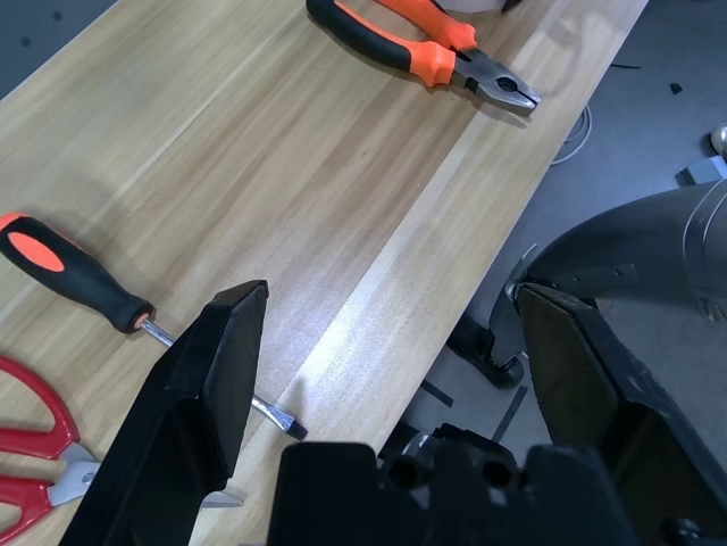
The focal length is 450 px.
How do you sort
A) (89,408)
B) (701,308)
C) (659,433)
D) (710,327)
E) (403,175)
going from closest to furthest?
1. (659,433)
2. (89,408)
3. (403,175)
4. (701,308)
5. (710,327)

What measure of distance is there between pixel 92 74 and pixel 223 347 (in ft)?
0.828

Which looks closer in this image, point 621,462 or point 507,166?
point 621,462

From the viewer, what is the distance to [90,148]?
249mm

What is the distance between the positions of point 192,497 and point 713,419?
1030mm

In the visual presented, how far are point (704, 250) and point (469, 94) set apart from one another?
0.193 meters

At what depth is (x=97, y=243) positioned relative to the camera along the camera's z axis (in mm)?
232

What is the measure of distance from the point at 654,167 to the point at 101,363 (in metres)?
1.109

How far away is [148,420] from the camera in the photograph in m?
0.075

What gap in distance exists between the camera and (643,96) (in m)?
1.029

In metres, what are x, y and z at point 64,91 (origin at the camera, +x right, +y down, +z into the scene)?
(-0.173, -0.105, 0.260)

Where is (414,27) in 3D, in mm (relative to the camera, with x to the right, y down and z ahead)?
(34, -157, 287)

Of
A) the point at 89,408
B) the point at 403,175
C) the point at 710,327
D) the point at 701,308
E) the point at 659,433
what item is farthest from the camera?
the point at 710,327

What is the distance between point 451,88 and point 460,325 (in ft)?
1.737

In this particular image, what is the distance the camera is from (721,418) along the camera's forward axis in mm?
821

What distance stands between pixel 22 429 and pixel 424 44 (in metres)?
0.285

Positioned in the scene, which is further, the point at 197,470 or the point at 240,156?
the point at 240,156

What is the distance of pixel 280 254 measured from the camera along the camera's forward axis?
0.768 ft

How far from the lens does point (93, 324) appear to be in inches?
8.63

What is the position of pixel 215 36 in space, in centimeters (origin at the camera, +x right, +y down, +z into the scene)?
(-9.1, -14.7, 27.8)

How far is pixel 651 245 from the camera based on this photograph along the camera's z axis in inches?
13.09

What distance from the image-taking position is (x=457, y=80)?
0.873 ft

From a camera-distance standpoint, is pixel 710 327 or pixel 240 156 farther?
pixel 710 327
